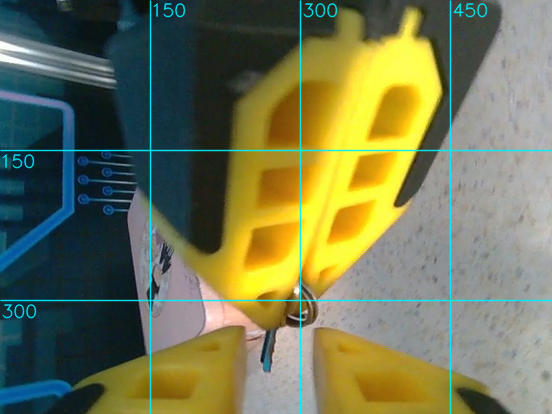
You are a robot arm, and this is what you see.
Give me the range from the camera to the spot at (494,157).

Approx. 206 mm.

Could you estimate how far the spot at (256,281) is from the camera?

Approx. 66 mm.

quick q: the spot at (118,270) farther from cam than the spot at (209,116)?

Yes.

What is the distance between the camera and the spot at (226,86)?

Approx. 41 mm.

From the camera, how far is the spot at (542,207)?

Approx. 185 mm.

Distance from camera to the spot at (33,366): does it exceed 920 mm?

No.

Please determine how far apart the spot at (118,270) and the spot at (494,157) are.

Approx. 573 mm.

